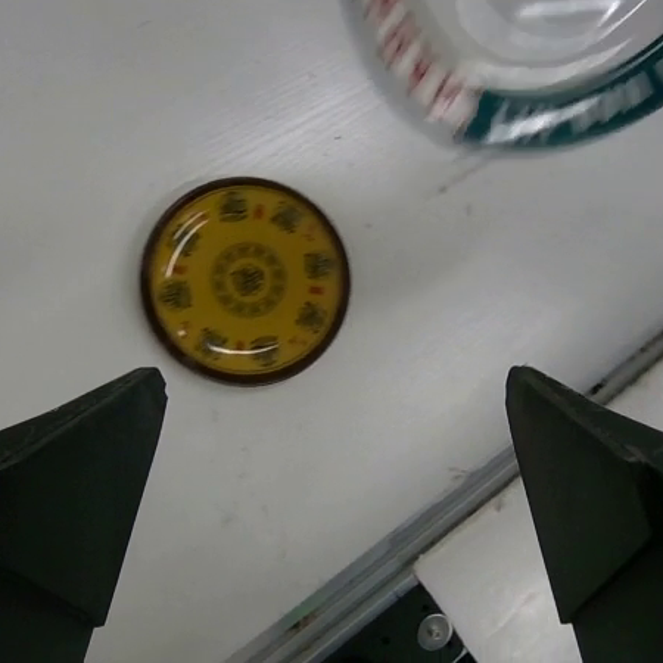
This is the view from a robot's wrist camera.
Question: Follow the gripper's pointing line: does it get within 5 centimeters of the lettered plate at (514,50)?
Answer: nope

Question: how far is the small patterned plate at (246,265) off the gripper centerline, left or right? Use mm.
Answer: For the small patterned plate at (246,265): 72 millimeters left.

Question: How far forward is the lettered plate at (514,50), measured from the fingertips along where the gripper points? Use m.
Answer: The lettered plate at (514,50): 0.142 meters.

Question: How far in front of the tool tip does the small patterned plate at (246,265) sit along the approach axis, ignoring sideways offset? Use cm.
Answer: 21.5 centimeters or so.

